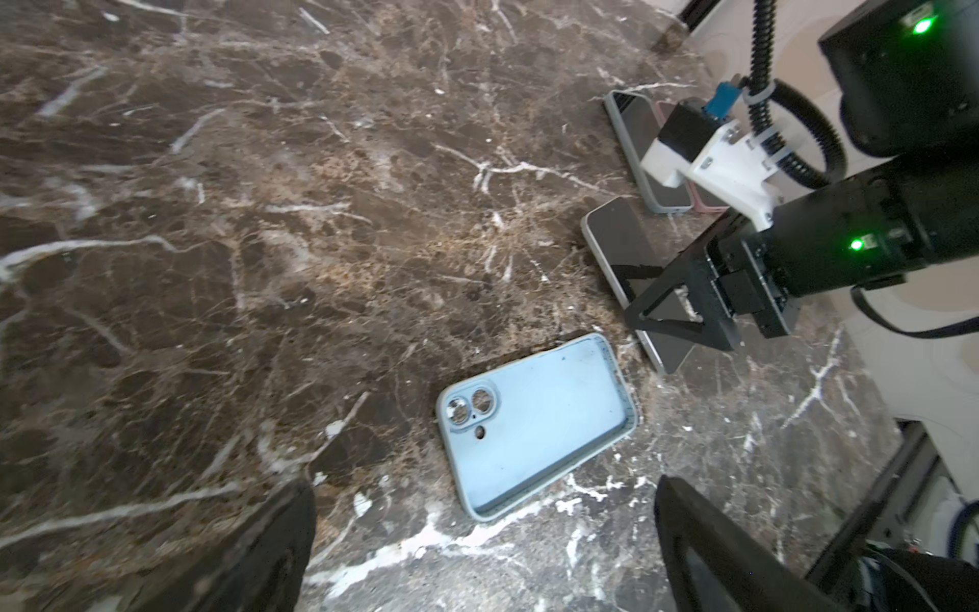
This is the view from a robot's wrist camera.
Question: With x right, y down, z forward as the camera axes, give the position of the phone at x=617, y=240 relative to the gripper's fingertips in cm.
Answer: (12.0, -10.6, 21.6)

